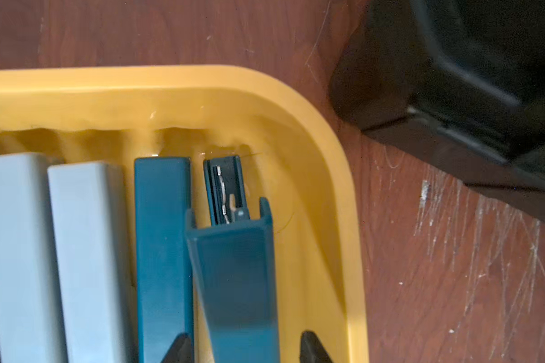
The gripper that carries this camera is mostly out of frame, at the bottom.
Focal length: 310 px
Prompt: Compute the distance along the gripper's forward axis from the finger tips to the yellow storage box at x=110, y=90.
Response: 51 mm.

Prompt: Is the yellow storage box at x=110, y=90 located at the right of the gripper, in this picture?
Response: No.

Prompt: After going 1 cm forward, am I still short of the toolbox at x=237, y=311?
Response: Yes.

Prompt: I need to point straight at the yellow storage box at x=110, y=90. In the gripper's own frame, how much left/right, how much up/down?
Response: 53 mm to the left, 65 mm up.

